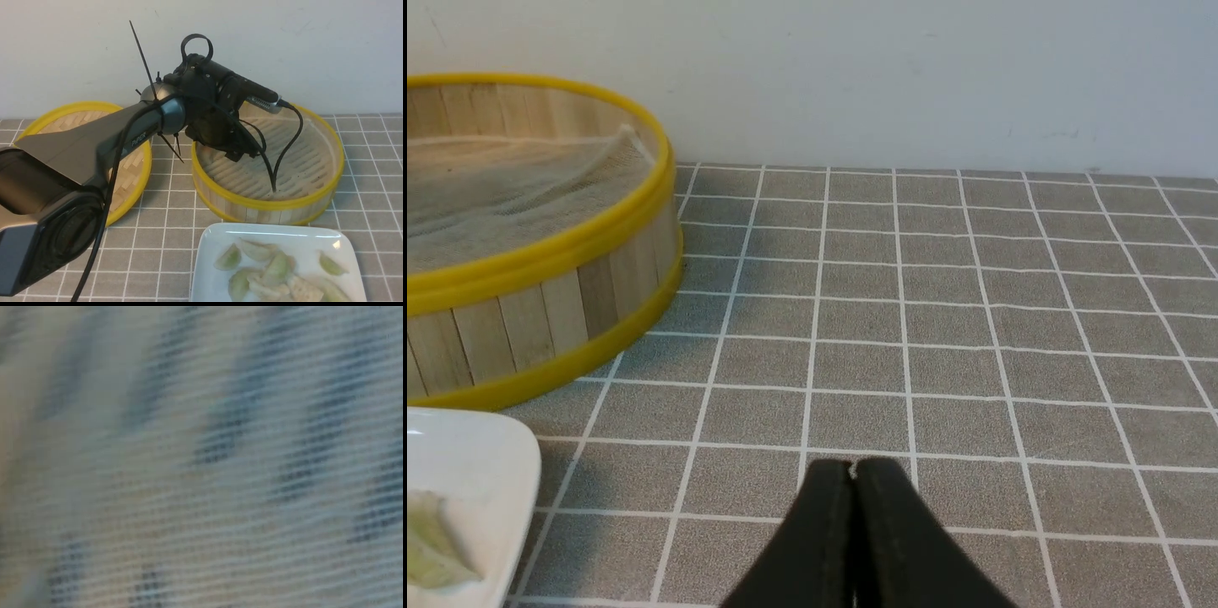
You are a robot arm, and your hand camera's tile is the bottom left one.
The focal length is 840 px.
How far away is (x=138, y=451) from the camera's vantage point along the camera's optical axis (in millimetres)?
136

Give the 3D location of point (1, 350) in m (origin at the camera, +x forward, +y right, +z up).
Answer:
(0.136, -0.033, 0.018)

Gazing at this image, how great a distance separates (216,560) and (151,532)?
0.011m

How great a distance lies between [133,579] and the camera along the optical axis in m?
0.135

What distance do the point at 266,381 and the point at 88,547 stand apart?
0.039m

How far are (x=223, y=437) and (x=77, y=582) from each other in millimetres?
33

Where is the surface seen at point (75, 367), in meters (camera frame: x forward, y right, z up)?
(0.136, -0.020, 0.015)

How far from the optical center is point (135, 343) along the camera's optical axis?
13.6 cm

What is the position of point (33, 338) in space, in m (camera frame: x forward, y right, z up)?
(0.136, -0.027, 0.019)

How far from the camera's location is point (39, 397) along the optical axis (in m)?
0.136

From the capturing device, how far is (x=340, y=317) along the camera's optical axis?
0.445 ft

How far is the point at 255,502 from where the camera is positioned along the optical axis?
13.6 cm

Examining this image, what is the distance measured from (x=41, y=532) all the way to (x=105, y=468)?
0.015 m

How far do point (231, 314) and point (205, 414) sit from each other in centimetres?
1.6

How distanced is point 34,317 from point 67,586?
4.4cm

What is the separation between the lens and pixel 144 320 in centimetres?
13.6

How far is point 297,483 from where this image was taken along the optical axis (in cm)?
13.5

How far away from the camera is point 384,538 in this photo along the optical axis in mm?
135
